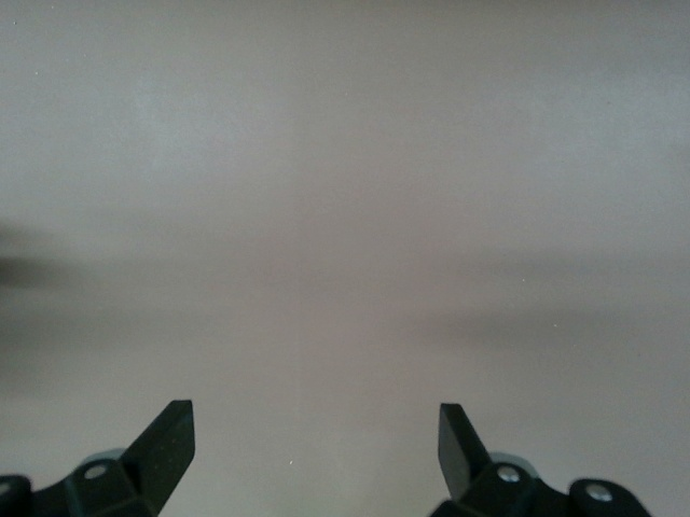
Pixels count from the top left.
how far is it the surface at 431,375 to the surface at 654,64 47.5 centimeters
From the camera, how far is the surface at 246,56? 50.5 centimeters
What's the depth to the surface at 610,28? 48.7 centimeters
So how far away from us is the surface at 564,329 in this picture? 56.2 centimeters
